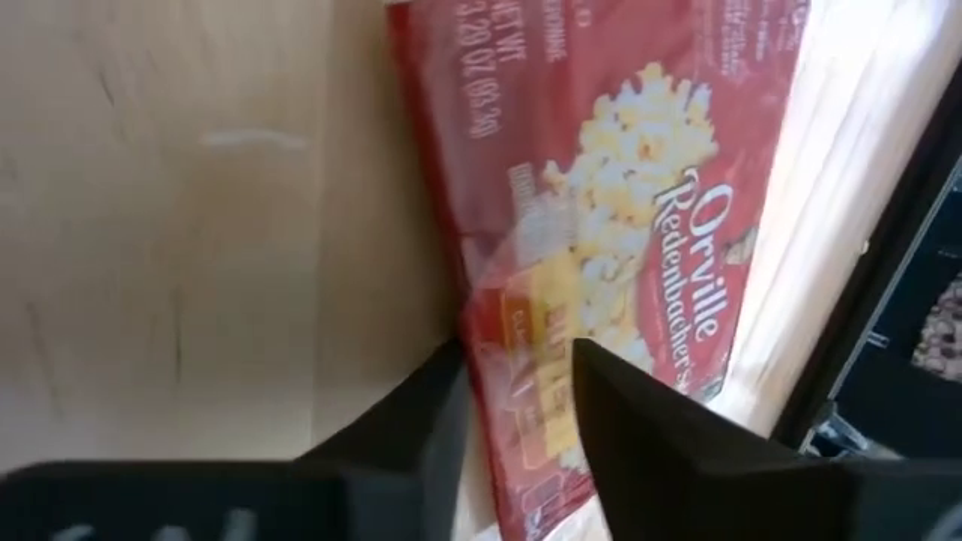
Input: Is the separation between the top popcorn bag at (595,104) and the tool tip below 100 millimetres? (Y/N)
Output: Y
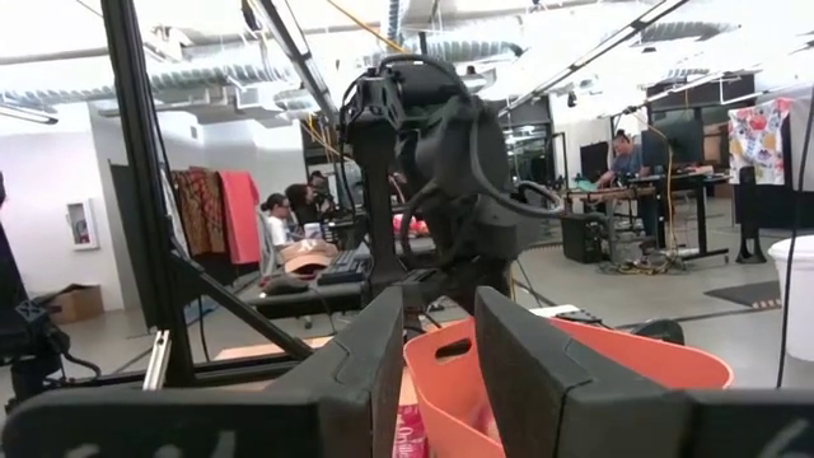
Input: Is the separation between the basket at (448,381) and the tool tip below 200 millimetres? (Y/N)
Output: N
